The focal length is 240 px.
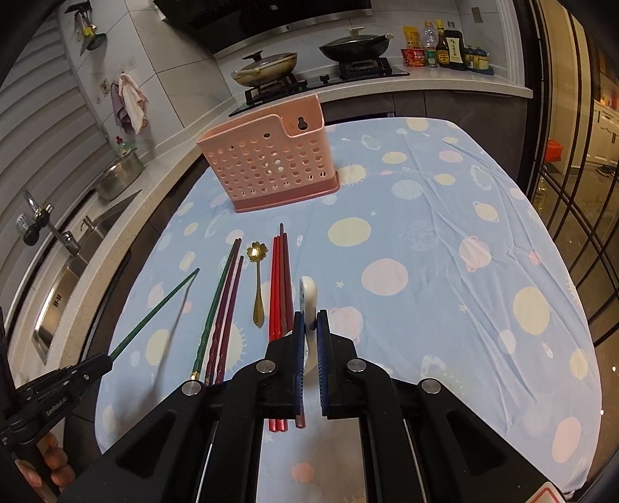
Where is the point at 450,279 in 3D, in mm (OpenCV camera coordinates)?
(141, 20, 214)

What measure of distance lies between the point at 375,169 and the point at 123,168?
93.2cm

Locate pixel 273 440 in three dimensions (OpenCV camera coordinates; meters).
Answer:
(-0.032, 0.156, 0.163)

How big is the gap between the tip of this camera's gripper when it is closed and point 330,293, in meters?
0.120

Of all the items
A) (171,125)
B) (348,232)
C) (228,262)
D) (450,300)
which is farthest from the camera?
(171,125)

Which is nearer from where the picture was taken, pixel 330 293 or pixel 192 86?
pixel 330 293

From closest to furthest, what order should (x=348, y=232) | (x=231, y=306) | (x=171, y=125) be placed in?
1. (x=231, y=306)
2. (x=348, y=232)
3. (x=171, y=125)

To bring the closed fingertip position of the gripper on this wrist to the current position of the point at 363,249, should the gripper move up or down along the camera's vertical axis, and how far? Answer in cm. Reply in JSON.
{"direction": "up", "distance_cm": 4.9}

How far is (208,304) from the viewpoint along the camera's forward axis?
0.282m

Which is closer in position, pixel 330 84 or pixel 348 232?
pixel 348 232

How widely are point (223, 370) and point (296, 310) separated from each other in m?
0.103

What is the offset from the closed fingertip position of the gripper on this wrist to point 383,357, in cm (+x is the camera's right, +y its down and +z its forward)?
(6.2, 4.8, 5.9)

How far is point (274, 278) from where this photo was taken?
0.277 m

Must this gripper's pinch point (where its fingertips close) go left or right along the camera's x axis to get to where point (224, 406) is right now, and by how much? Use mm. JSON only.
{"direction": "left", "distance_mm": 24}

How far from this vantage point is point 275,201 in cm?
37.4

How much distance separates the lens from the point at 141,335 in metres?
0.280

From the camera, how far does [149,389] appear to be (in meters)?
0.219

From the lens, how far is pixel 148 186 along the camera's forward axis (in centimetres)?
55.7

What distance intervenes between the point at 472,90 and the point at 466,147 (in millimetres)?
519

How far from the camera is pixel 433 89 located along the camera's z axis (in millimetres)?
595

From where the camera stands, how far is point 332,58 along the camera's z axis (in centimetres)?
77.4

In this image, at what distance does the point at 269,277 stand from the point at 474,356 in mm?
236

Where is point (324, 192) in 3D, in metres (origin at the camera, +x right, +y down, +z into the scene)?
(0.021, -0.103, 0.359)

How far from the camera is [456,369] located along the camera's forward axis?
159 mm

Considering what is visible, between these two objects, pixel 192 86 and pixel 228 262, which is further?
pixel 192 86

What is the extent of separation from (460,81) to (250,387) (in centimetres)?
98.0

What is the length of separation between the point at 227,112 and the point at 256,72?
0.962 ft
